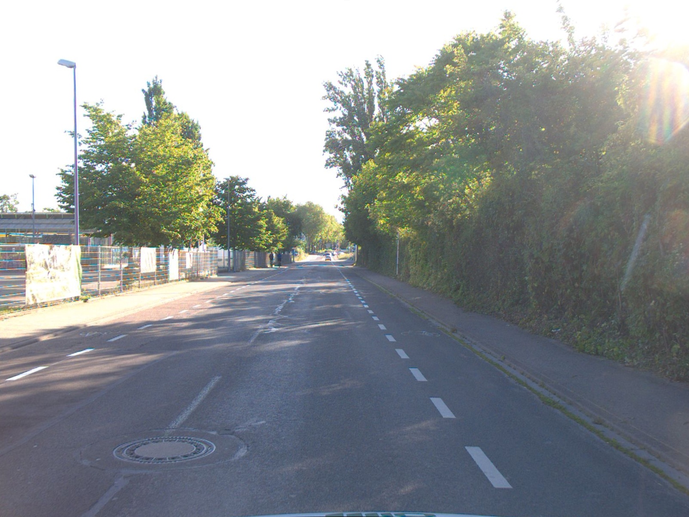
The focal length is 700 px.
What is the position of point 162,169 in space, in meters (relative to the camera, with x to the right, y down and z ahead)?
(-7.95, -3.70, 30.46)

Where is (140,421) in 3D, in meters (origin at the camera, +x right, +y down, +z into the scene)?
(-1.80, 1.37, 6.15)

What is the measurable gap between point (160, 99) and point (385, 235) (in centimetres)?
1890

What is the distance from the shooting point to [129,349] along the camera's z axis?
10.9m

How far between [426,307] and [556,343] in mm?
7971

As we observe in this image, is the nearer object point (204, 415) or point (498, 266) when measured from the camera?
point (204, 415)

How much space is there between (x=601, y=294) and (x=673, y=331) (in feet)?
10.6

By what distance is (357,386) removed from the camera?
26.0 ft

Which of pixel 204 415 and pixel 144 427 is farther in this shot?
pixel 204 415

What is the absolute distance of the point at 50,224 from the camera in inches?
2753

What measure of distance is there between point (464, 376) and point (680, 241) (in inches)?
122

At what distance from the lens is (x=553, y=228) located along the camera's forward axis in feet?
46.5

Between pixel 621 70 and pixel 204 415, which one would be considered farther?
pixel 621 70

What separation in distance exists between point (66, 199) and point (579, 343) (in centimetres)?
2290

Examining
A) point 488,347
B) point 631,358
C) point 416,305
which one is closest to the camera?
point 631,358

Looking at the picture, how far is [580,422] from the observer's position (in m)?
6.45

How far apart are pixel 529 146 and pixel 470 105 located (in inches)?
62.7

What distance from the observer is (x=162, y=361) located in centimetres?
965

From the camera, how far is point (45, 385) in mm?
7956

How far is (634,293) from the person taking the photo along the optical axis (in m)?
9.87

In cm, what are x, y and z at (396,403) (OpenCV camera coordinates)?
(53, 140, 707)

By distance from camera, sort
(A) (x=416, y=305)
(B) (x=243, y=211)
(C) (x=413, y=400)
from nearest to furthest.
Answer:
1. (C) (x=413, y=400)
2. (A) (x=416, y=305)
3. (B) (x=243, y=211)

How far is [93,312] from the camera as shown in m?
17.9
